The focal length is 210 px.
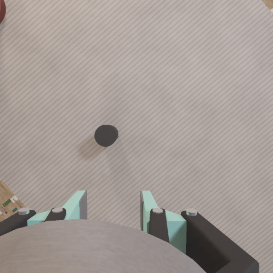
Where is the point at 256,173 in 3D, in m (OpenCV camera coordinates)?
(0.274, 0.085, 0.488)

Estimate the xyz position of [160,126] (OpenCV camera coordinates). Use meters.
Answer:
(0.054, -0.024, 0.473)

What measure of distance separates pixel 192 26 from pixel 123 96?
0.712 ft

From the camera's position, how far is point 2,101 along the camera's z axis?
455mm

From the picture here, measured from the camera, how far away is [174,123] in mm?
474

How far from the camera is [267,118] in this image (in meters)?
0.482

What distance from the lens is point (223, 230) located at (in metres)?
0.491

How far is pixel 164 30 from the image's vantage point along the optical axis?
46.3 cm

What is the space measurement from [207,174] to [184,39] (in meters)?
0.307

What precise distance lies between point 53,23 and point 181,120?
13.99 inches

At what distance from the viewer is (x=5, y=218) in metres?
1.343

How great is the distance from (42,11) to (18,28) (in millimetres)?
65

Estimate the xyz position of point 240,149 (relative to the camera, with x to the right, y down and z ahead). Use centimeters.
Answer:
(23.6, 2.9, 48.3)

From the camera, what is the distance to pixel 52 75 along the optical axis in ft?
1.499

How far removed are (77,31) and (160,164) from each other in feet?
1.142

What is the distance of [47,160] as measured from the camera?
0.466 metres

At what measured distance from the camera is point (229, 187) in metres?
0.486
